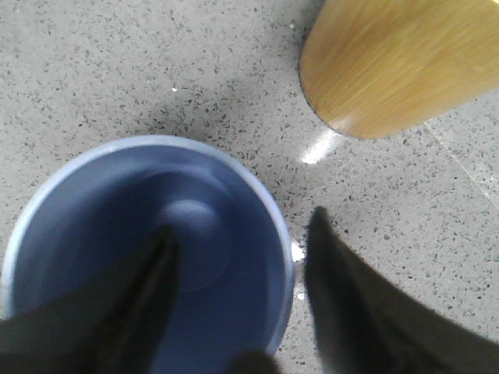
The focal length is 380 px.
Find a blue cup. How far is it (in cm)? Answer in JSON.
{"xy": [94, 212], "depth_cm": 14.2}
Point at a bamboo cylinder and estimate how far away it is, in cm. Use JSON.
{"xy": [387, 64], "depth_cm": 14.1}
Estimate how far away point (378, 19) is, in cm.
12.8
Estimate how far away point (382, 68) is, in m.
0.144
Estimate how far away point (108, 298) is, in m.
0.078
